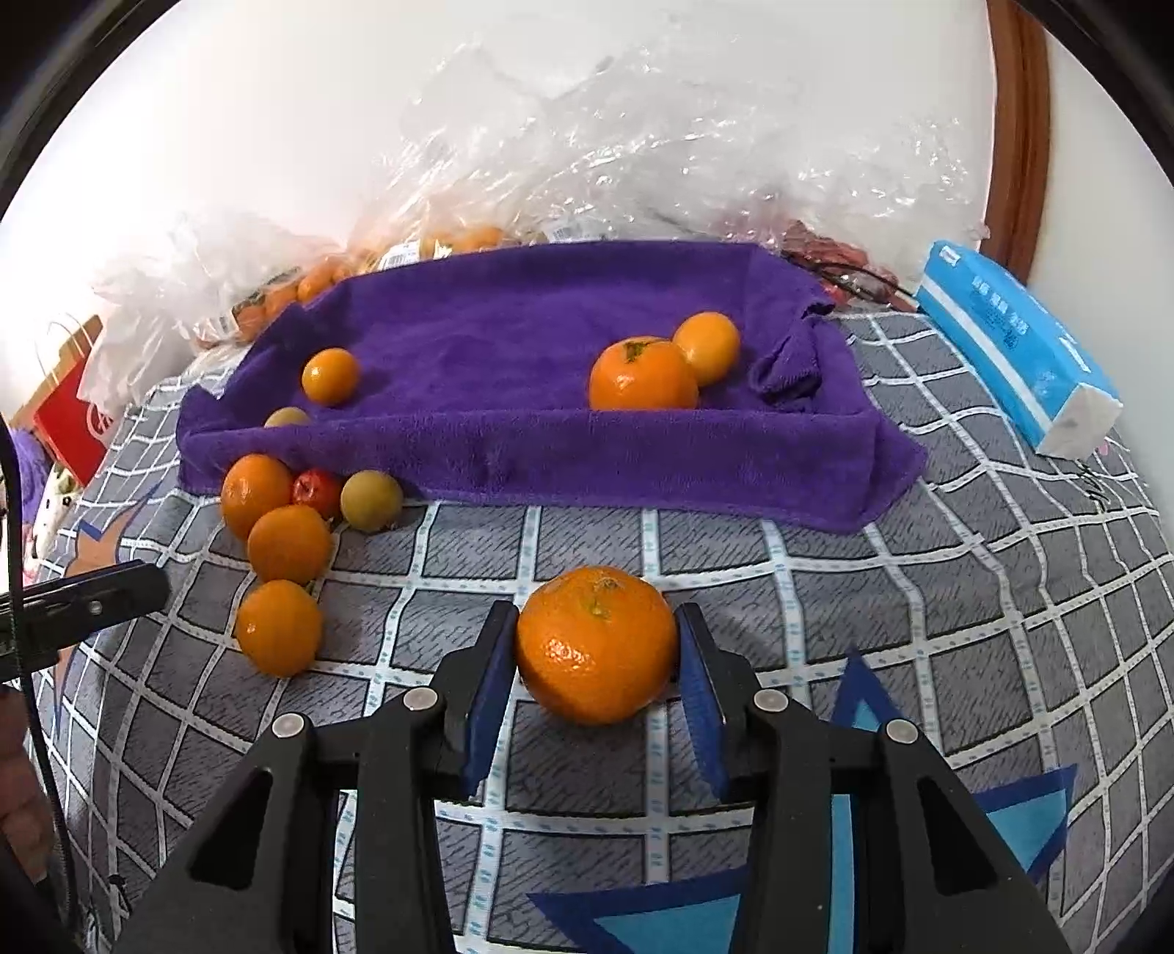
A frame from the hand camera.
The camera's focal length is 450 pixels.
Prompt: If the photo were a map with north at the top, would the red fruit located at (x=315, y=488) be north of the orange located at (x=596, y=634)?
Response: Yes.

Prompt: If this photo were cropped to just its left half, would most of the yellowish fruit located at (x=373, y=498) survive the crop?
Response: Yes.

Prompt: If a portrait-mode effect kept the foreground crisp and blurred the background, which of the yellowish fruit located at (x=373, y=498) or the orange located at (x=596, y=634) would end up sharper?
Response: The orange.

Prompt: Shifting the orange located at (x=596, y=634) which way, right or left in the camera view, would widen the horizontal gap between it and the red fruit located at (x=315, y=488)?
Response: Right.

Prompt: Is a small rightward camera yaw a good way to centre the yellowish fruit located at (x=373, y=498)?
Response: No.

